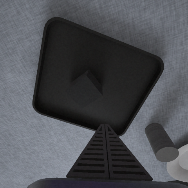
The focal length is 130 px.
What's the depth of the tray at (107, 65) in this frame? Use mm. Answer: roughly 232 millimeters
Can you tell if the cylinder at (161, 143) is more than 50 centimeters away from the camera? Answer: no
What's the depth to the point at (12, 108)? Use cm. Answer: roughly 28.9 centimeters
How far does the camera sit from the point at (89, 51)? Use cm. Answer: roughly 22.4 centimeters
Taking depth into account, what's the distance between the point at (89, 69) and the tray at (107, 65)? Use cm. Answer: roughly 3.5 centimeters
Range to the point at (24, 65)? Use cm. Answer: roughly 24.3 centimeters
